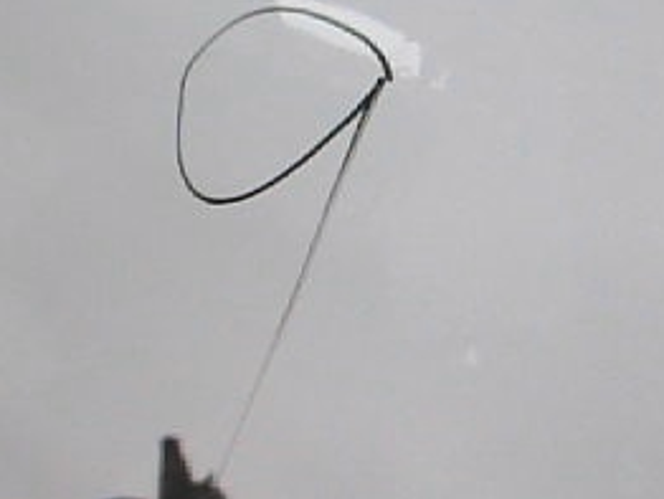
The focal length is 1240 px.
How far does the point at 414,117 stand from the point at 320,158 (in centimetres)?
3.7

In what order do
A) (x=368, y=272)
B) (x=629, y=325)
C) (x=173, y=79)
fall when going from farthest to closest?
(x=173, y=79)
(x=368, y=272)
(x=629, y=325)

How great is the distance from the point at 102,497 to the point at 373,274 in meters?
0.141

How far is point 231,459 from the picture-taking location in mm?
450

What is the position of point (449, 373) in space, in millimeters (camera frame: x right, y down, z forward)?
(37, 40, 415)

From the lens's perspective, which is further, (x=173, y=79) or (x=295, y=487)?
(x=173, y=79)

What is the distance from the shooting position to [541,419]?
1.311 ft

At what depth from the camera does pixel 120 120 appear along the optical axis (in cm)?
48.8

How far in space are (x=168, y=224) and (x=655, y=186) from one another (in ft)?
0.578

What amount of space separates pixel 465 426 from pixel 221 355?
9.5 cm

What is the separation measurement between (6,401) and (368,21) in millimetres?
212

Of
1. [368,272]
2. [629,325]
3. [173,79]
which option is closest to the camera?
[629,325]

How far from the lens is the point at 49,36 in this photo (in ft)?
1.669

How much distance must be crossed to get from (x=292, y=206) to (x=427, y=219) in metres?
0.051

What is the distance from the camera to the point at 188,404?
1.513ft

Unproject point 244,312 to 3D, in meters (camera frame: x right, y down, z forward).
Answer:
(-0.032, 0.023, 0.454)

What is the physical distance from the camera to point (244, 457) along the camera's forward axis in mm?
448

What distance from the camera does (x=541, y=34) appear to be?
41.4 centimetres

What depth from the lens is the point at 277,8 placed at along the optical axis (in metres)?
0.459

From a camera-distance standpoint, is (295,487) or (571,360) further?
(295,487)

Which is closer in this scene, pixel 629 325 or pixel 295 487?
pixel 629 325

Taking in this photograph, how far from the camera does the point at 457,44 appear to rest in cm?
42.7

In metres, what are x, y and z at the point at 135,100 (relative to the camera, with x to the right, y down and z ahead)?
(-0.077, -0.059, 0.485)
